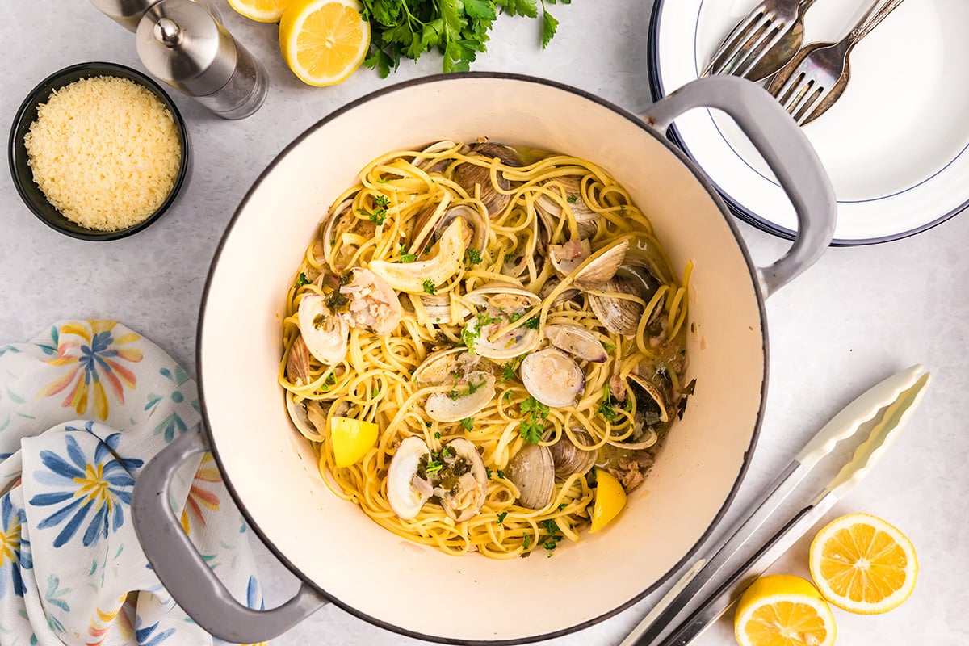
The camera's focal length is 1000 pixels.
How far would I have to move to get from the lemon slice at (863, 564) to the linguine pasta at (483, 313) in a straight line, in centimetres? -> ~27.8 centimetres
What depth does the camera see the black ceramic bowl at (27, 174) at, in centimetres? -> ~56.2 centimetres
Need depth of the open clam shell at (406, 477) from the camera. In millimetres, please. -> ~559 millimetres
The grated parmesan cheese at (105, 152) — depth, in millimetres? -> ~553 millimetres
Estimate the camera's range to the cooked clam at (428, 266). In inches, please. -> ~22.1 inches
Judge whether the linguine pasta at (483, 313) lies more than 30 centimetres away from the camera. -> yep
